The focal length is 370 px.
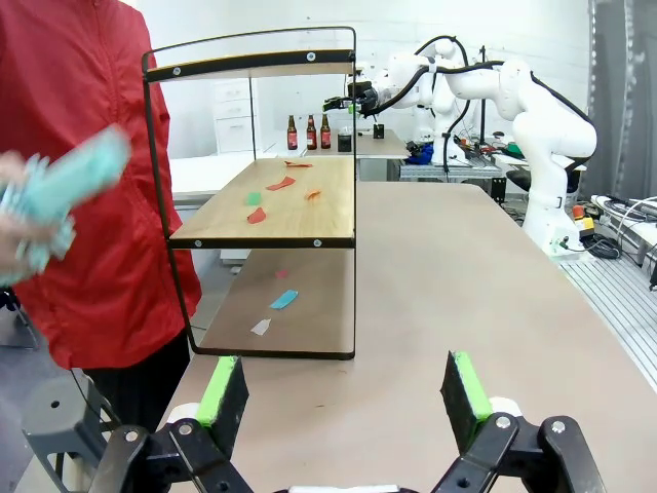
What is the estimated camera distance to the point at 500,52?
3349 millimetres

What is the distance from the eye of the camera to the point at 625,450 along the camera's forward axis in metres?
0.265

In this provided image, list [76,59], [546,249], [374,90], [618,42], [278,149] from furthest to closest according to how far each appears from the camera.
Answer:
1. [618,42]
2. [278,149]
3. [374,90]
4. [546,249]
5. [76,59]

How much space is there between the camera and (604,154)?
3826 mm

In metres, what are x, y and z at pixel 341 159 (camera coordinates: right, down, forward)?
(0.015, -0.177, 0.691)

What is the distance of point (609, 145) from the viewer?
3695mm

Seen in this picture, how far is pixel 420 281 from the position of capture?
1.970 feet

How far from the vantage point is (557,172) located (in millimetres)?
886

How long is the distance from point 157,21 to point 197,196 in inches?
77.87

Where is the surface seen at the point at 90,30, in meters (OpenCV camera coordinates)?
(-0.372, -0.342, 0.410)

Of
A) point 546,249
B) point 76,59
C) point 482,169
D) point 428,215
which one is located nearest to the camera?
point 76,59

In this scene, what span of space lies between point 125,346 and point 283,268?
0.309m

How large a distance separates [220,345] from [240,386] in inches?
14.20

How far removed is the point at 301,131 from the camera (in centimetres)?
227.9

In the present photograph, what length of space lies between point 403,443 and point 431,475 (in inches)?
1.76

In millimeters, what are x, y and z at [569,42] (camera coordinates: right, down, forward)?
(2797, -2493, 3271)

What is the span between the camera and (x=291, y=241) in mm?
374

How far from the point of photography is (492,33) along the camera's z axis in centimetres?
324.8

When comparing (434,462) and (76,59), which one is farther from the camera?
(76,59)

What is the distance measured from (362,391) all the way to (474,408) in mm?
311

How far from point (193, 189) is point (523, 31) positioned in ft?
13.077

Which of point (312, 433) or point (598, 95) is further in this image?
point (598, 95)

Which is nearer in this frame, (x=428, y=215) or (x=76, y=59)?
(x=76, y=59)
